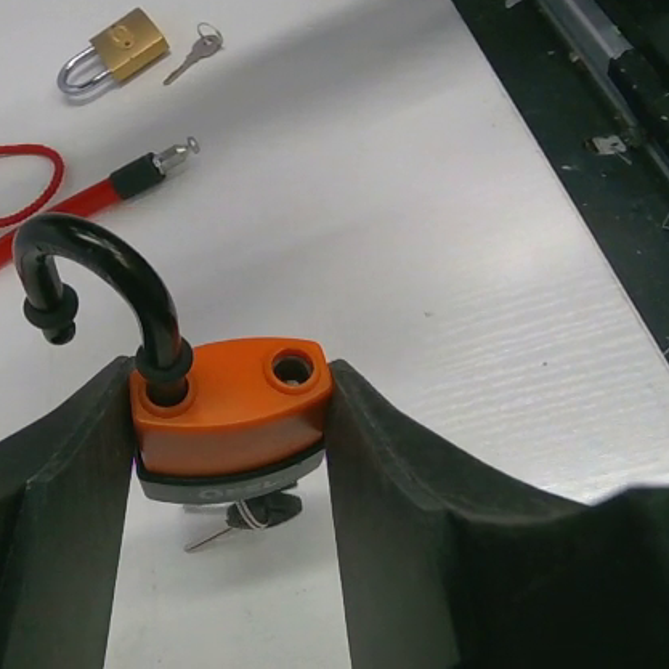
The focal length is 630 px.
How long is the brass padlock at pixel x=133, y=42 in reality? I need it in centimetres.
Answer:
7.2 cm
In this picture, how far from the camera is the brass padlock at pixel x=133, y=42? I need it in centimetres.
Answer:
38.2 cm
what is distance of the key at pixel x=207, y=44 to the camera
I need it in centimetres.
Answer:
37.8 cm
